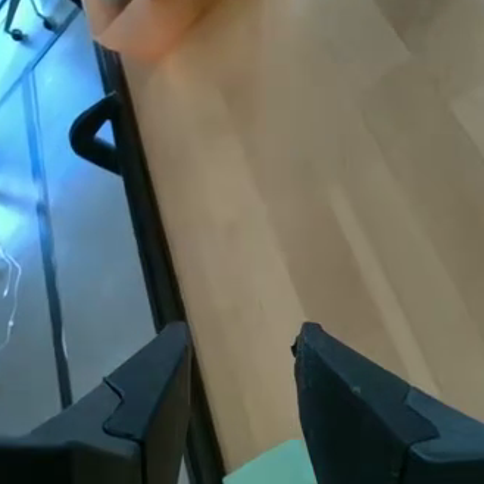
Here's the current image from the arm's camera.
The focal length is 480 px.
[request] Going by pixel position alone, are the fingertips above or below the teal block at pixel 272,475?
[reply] Above.
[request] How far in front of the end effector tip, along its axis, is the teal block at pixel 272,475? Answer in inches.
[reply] 5.7 in.
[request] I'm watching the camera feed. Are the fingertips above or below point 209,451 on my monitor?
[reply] Above.
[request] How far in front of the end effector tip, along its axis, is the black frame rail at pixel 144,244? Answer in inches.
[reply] 12.4 in.
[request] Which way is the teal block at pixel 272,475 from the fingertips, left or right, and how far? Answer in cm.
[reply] Right: 3.6 cm.
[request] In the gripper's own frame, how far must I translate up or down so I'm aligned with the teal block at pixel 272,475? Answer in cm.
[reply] Down: 17.8 cm.
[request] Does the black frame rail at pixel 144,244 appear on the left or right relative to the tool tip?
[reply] Left.
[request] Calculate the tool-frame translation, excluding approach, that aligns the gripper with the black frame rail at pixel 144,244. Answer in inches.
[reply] Left: 2.4 in / down: 3.0 in.
